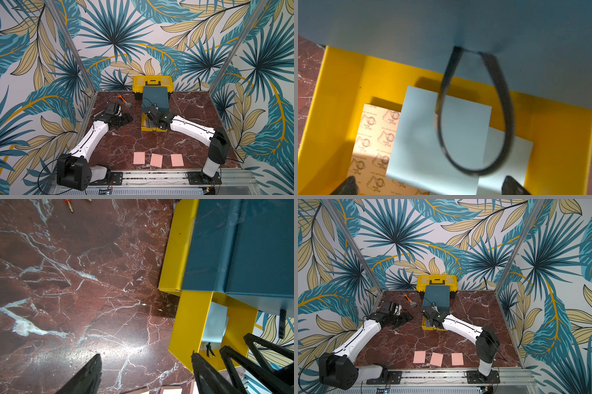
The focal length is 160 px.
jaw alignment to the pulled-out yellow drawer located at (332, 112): Left: 7.8 centimetres and up: 1.6 centimetres.
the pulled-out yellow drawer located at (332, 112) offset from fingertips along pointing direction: 4.7 centimetres.
